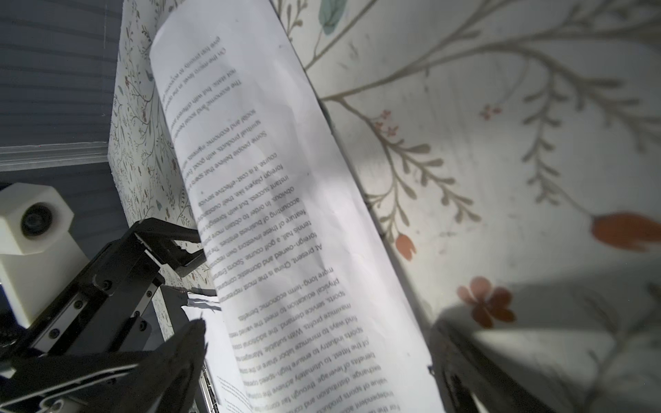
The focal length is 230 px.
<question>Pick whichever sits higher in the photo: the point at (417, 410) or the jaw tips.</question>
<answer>the jaw tips</answer>
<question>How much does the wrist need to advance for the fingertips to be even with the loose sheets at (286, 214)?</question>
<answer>43 mm</answer>
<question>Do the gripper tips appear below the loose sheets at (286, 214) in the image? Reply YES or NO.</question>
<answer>YES</answer>
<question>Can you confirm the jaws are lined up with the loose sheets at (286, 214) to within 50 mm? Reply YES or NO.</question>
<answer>YES</answer>
